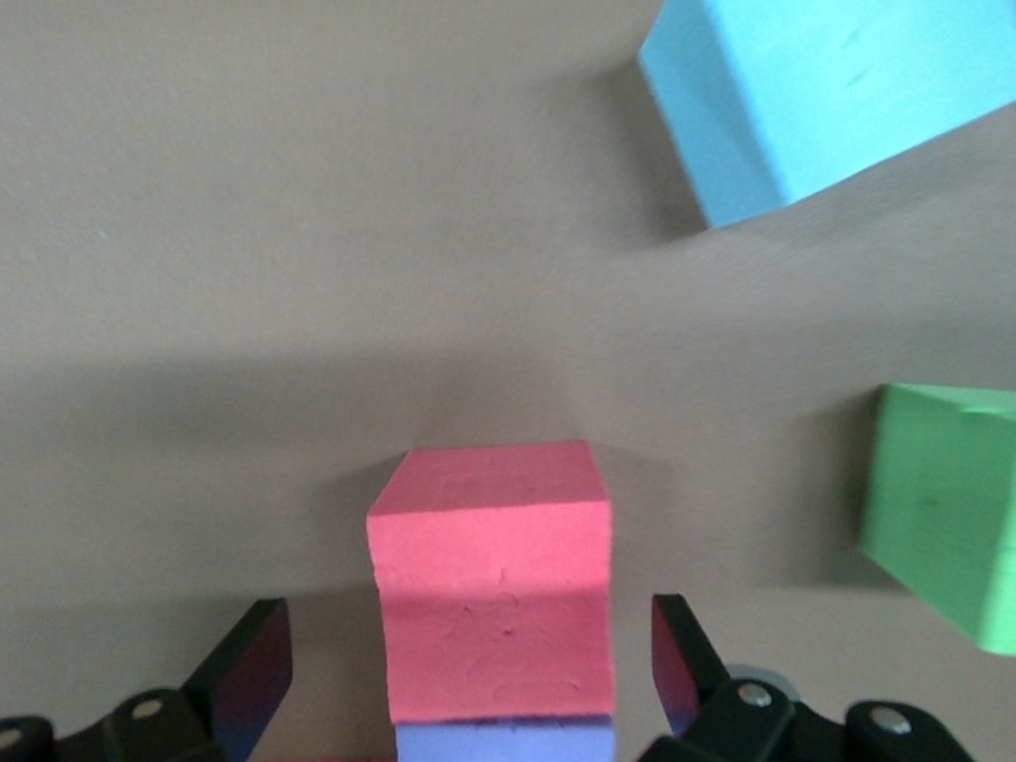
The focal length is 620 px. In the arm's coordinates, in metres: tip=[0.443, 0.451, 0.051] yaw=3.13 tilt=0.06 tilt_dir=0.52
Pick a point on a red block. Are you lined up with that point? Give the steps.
Red block: pixel (496, 591)
Where the gripper would land: (471, 607)
Error right in the image: about 0.008 m
Error up in the image: about 0.010 m
Image right, in the arm's axes = (cos(yaw), sin(yaw)) = (cos(3.13), sin(3.13)) = (-1.000, 0.012)
Image up, in the arm's axes = (-sin(yaw), cos(yaw)) = (-0.012, -1.000)
Move = error right * image right + error up * image up = 0.008 * (-1.000, 0.012) + 0.010 * (-0.012, -1.000) = (-0.008, -0.010) m
New position = tip + move = (0.443, 0.451) + (-0.008, -0.010) = (0.435, 0.441) m
Length of the move = sqrt((-0.008)^2 + (-0.010)^2) = 0.013 m
Lined up (within 0.02 m)? 0.013 < 0.02, so yes
